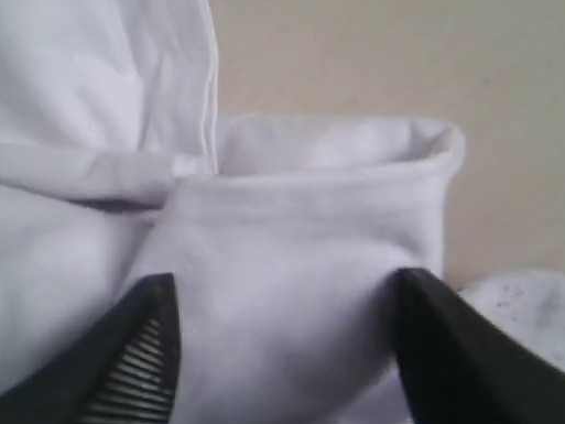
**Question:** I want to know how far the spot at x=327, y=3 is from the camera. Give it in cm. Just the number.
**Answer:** 16.4

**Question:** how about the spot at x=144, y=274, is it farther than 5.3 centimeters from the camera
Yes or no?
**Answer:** yes

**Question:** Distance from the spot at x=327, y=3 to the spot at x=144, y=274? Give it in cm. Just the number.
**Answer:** 9.9

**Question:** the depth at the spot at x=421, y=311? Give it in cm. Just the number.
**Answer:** 10.5

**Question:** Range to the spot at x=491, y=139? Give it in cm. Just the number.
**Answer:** 16.0

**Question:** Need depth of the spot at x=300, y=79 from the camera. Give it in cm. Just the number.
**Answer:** 17.3

